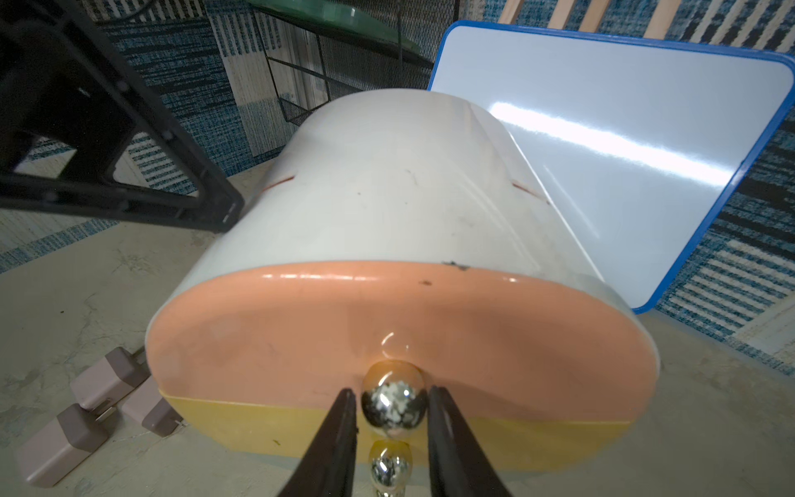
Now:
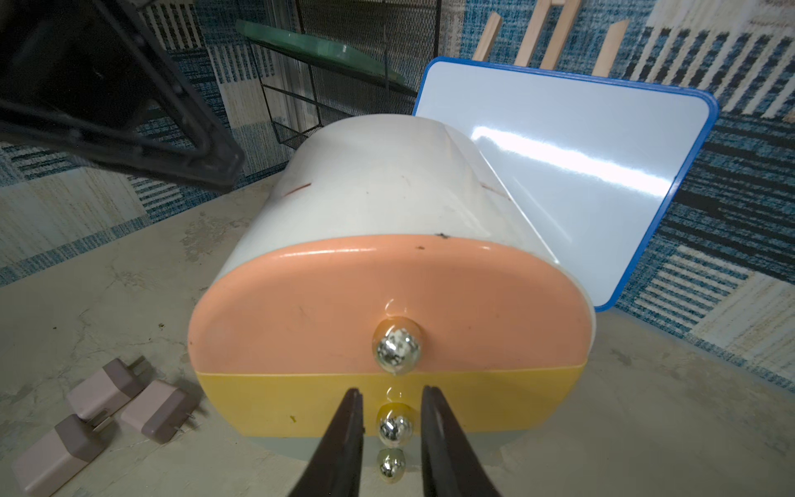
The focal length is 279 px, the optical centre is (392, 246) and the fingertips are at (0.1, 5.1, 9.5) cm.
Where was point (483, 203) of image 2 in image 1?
[516, 213]
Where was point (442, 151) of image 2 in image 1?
[463, 139]
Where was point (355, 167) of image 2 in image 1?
[350, 160]
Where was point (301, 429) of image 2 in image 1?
[286, 450]
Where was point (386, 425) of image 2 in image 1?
[379, 465]
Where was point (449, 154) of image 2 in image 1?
[472, 142]
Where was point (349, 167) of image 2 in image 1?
[343, 161]
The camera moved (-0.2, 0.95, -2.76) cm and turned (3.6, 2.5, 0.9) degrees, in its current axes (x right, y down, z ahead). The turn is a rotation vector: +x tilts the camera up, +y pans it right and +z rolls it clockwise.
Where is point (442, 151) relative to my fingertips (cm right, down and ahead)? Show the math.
Match in image 1: (463, 139)
Lens distortion: small
With the camera's turn undone = (463, 139) rotated by (-3.6, -2.5, -0.9) degrees = (447, 159)
Parallax in y = 159 - 151 = 8 px, too small to triangulate
Estimated depth ≈ 19.1 cm
Right of the camera ≈ 3.4 cm
Down from the camera ≈ -6.0 cm
From the fingertips = (right, down, depth) - fingertips = (3.4, -6.0, 19.1) - (0.1, 5.1, 9.5) = (3.3, -11.1, 9.6) cm
Between the fingers? no
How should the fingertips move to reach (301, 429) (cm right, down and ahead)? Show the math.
Match in image 1: (286, 450)
Lens distortion: small
With the camera's turn undone = (286, 450) rotated by (-3.6, -2.5, -0.9) degrees = (270, 484)
Parallax in y = 484 - 429 = 55 px
Pixels from centre = 484 - 246 = 238 px
Depth = (focal length * move down - pixels from centre * move ahead) / parallax = (279 * 0.95 - 238 * (-2.76)) / 55 = (265.05 - (-656.88)) / 55 = 921.93 / 55 = 16.8 cm
Right of the camera ≈ -5.5 cm
Down from the camera ≈ 10.3 cm
From the fingertips = (right, down, depth) - fingertips = (-5.5, 10.3, 16.8) - (0.1, 5.1, 9.5) = (-5.6, 5.2, 7.3) cm
Between the fingers? no
